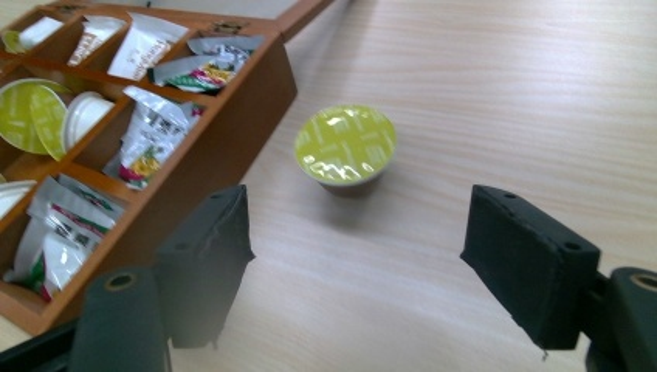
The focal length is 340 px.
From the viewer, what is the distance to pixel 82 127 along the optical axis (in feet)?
0.656

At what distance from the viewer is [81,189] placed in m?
0.175

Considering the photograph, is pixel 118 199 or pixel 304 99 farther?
pixel 304 99

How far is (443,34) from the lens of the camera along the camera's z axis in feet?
0.869

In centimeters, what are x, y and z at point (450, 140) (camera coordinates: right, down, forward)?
(7.6, -2.8, 21.0)

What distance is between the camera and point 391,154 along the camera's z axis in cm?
16.9

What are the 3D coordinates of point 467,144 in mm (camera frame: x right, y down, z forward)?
(85, -25, 206)

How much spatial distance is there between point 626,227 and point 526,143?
6.4cm

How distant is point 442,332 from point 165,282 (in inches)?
5.18

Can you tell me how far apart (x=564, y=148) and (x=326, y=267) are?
15.4 cm

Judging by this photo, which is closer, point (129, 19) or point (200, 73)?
point (200, 73)

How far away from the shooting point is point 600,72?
0.218m

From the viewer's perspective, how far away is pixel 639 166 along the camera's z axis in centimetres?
18.0

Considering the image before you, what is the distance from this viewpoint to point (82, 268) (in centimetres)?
13.9

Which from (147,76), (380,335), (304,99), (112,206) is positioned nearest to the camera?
(380,335)

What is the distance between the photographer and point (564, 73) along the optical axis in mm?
223

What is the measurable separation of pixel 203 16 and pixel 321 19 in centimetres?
10.7
